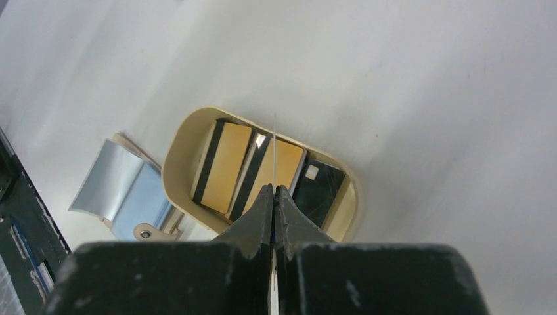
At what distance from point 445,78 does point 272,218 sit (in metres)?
0.204

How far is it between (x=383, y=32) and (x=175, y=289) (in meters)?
0.276

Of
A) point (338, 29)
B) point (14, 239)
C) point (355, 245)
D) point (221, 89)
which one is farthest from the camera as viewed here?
point (14, 239)

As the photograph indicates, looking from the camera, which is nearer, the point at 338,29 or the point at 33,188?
the point at 338,29

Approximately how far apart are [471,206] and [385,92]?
4.36 inches

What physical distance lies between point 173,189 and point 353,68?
0.680ft

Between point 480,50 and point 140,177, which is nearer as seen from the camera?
point 480,50

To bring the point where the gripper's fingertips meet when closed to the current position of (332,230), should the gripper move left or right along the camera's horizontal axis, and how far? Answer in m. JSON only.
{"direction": "right", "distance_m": 0.046}

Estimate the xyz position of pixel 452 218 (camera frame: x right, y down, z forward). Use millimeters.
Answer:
(129, 45, 208)

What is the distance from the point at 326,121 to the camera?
0.261m

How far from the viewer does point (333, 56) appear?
0.881ft

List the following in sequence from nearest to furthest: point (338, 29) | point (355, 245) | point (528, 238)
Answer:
point (355, 245)
point (528, 238)
point (338, 29)

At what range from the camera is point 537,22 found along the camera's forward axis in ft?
0.673

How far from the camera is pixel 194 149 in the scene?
0.298 meters

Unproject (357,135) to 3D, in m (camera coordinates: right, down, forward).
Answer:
(0.070, -0.020, 0.247)

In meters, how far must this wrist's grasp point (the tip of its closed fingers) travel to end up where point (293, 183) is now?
0.094

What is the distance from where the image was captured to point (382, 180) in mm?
233

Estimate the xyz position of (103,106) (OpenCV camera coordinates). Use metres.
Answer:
(-0.251, -0.075, 0.407)

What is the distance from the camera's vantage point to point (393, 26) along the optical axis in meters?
0.249

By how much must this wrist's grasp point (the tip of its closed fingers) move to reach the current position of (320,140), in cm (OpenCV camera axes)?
(4.2, -3.3, 11.1)

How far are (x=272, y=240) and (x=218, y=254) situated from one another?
5.1 centimetres

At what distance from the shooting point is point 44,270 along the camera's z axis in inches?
15.82

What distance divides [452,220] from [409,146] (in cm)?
6.3

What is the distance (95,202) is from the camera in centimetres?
34.2

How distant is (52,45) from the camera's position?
50.2 cm

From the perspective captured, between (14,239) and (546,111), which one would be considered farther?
(14,239)

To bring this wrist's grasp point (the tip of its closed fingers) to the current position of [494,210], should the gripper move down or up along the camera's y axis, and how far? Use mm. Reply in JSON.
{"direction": "down", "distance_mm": 20}
